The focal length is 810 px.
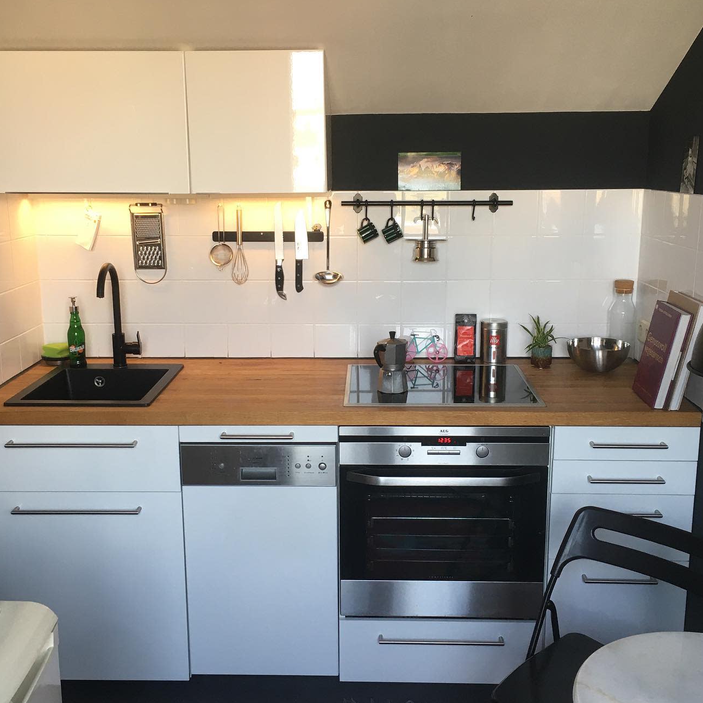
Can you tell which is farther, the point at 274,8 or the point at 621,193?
the point at 621,193

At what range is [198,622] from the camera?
2657 mm

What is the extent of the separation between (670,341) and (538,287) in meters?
0.72

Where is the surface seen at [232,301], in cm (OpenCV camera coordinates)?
(-46, -20, 316)

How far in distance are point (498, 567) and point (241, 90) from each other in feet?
5.73

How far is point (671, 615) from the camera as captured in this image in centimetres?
263

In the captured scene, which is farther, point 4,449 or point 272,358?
point 272,358

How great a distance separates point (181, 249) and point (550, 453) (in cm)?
157

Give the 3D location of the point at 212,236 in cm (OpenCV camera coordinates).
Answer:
(-53, -44, 311)

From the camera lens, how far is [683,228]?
2.65m

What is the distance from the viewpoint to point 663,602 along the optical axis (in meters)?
2.63

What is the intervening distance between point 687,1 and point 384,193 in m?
1.17

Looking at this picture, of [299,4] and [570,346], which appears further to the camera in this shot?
[570,346]

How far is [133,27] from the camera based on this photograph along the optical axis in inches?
101

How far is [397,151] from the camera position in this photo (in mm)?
3045

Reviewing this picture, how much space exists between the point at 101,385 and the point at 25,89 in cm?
107

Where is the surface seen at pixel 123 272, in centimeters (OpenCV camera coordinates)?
(-88, -31, 314)

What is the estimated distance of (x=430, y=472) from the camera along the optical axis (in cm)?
255

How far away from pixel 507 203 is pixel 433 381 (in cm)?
75

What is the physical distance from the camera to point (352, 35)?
2.61 m

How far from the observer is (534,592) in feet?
8.57
